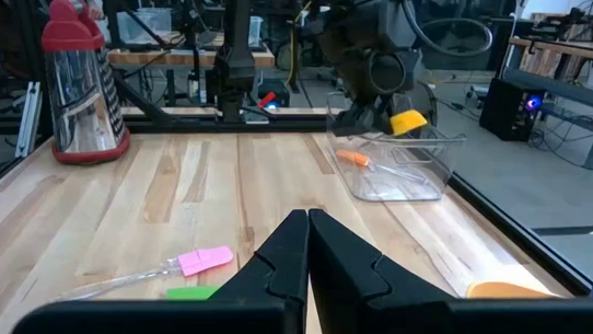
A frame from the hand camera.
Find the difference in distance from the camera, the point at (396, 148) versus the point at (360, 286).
446 millimeters farther.

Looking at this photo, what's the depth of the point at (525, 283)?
It's roughly 409 millimeters from the lens.

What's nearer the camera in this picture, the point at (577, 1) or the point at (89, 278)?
The point at (89, 278) is nearer.

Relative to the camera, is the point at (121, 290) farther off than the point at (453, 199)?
No.

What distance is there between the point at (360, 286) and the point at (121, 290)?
Looks like 362 millimeters.

